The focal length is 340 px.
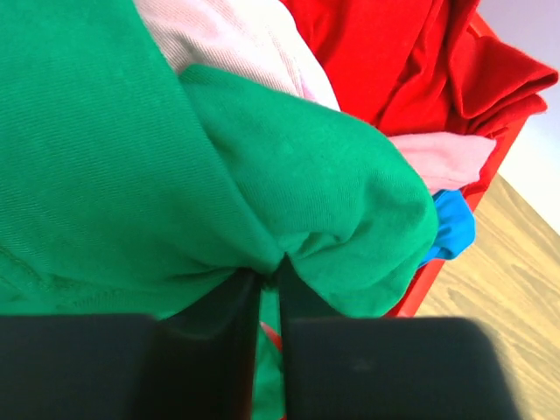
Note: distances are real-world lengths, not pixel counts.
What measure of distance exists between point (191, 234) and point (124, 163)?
2.9 centimetres

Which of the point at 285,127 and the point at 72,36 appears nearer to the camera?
the point at 72,36

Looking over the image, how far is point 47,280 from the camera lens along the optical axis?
11.3 centimetres

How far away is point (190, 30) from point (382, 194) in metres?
0.08

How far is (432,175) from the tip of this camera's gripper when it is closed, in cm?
10.1

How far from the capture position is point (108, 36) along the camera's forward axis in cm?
8.8

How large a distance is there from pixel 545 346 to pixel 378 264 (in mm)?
384

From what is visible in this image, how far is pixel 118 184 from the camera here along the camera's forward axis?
96mm

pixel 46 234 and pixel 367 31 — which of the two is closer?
pixel 46 234

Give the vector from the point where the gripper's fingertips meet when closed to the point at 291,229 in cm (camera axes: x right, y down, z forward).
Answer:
(1.0, -1.4, -3.4)

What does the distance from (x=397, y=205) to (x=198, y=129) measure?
0.08 metres

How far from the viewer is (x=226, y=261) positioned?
117 millimetres

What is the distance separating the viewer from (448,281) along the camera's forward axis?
346 millimetres

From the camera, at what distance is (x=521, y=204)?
0.38 m

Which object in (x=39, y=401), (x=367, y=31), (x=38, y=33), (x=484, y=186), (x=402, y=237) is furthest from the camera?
(x=484, y=186)

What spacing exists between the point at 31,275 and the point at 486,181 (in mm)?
275

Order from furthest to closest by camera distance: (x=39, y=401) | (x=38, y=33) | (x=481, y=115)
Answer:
(x=481, y=115), (x=38, y=33), (x=39, y=401)

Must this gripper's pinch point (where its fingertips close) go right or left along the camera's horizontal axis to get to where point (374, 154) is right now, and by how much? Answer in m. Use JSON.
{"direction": "right", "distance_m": 0.039}

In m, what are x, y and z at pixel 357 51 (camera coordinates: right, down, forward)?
(0.036, -0.078, 0.162)

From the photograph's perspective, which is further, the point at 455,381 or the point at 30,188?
the point at 30,188

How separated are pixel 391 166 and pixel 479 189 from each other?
160 mm

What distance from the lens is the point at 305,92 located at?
0.12 m

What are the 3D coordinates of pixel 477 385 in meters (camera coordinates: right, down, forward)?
(0.017, 0.015, 0.029)

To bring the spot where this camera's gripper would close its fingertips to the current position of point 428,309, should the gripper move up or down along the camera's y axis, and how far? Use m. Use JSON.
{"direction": "down", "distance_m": 0.075}

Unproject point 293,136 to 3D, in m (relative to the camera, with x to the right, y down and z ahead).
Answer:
(0.004, -0.024, 0.108)

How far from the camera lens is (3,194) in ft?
0.30

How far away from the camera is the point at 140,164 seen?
95 millimetres
